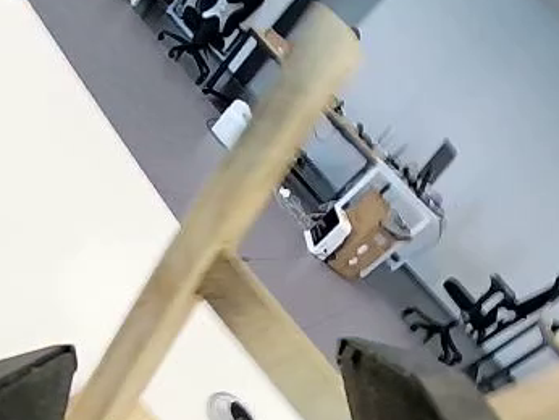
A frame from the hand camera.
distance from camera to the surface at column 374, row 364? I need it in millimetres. Depth: 84 millimetres.
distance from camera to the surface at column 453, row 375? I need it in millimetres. Depth: 75 millimetres.
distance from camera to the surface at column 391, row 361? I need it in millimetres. Depth: 80 millimetres.
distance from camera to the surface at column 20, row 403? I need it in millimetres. Depth: 69 millimetres.
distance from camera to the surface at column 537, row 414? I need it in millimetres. Depth: 138 millimetres.
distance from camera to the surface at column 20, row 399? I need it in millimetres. Depth: 69 millimetres.
